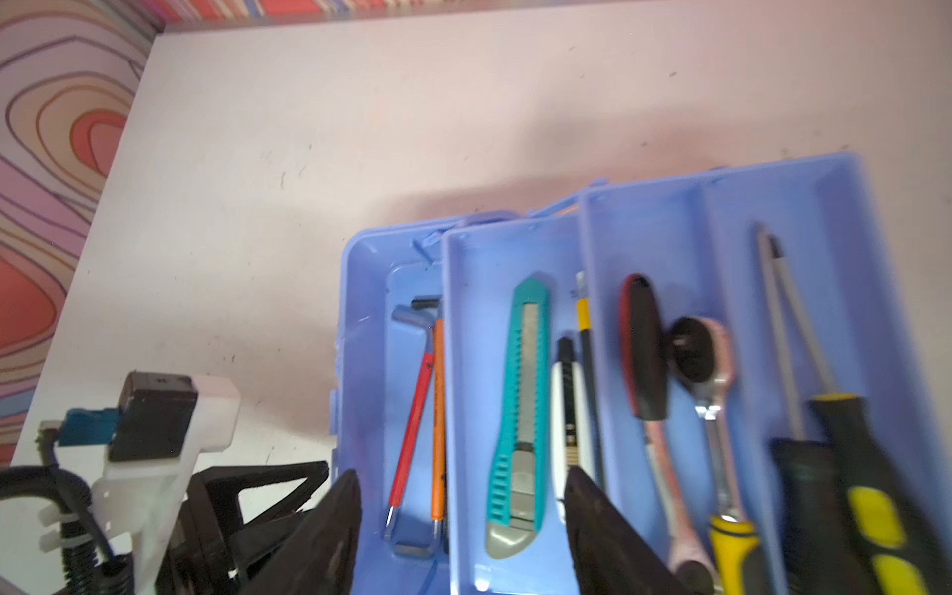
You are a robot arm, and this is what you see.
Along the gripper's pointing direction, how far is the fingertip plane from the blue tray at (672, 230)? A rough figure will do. 0.13 m
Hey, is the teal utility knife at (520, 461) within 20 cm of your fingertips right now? yes
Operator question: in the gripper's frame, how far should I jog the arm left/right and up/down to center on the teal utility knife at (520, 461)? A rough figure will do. 0.04 m to the right / 0.09 m down
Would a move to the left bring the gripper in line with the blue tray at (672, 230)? no
